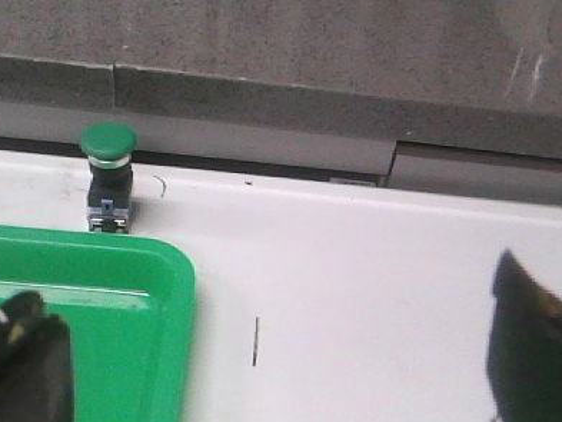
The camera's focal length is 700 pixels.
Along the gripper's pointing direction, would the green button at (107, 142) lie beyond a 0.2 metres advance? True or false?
true
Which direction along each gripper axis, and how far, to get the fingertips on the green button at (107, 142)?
left: 4.3 inches, down: 3.8 inches, forward: 13.8 inches
